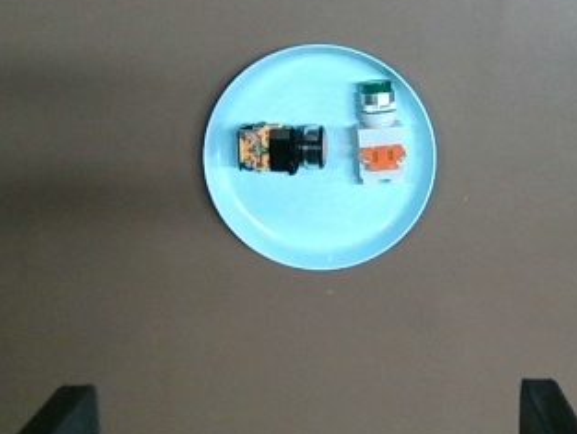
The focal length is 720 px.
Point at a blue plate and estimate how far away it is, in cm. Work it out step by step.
Position in the image: (317, 220)
Edges: (203, 156), (435, 156)
Span in pixels = 435 - 203 = 232 px
Real span ≈ 18.5 cm
Distance from the camera = focal length × real span / span in pixels = 720 × 18.5 / 232 = 57.4 cm
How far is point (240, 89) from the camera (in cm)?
56.4
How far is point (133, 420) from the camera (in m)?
0.627
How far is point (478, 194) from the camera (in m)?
0.593
